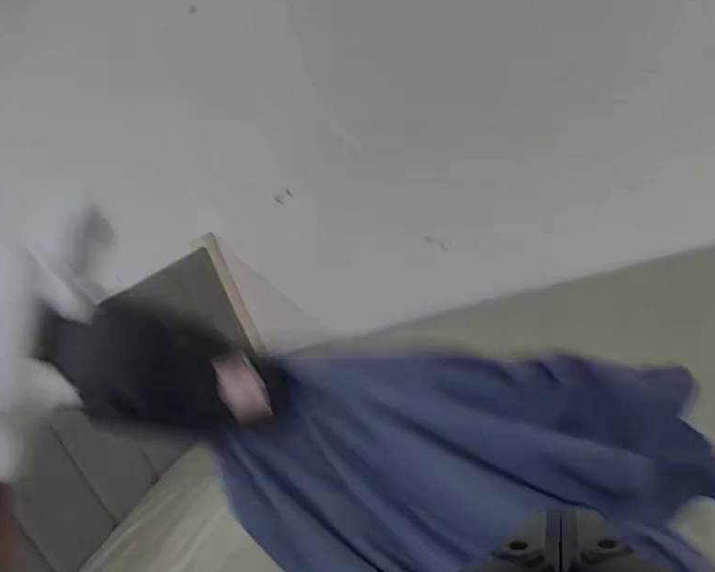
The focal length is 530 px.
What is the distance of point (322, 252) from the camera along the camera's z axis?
1336 mm

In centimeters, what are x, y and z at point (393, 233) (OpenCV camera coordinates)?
(8.1, -12.2, 124.1)

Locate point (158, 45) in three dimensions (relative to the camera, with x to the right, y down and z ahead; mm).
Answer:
(-588, -631, 1332)

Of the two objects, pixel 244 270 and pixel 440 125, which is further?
pixel 244 270

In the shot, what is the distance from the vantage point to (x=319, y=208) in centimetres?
129.6

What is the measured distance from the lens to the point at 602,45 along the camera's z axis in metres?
0.911

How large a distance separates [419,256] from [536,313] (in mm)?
337

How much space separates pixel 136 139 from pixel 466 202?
0.980 metres

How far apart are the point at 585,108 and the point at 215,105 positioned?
0.906 meters

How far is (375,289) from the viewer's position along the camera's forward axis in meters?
1.314

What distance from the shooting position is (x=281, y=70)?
47.66 inches

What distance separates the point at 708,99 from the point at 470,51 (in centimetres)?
51.2

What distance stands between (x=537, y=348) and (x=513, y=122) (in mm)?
493

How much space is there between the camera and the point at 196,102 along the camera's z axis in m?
1.338

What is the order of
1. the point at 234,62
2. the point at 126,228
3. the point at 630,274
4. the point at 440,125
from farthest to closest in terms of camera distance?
1. the point at 126,228
2. the point at 234,62
3. the point at 440,125
4. the point at 630,274

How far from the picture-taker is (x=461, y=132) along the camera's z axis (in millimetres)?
1094

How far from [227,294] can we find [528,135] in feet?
2.895

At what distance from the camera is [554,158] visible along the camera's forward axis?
103.1cm

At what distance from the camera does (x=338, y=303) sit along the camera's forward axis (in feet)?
4.505

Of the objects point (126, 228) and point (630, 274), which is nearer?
point (630, 274)

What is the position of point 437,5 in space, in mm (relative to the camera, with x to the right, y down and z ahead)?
(131, -593, 1019)

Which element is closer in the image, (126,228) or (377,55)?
(377,55)

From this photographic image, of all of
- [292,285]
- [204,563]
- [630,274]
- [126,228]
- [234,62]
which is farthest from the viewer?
[126,228]
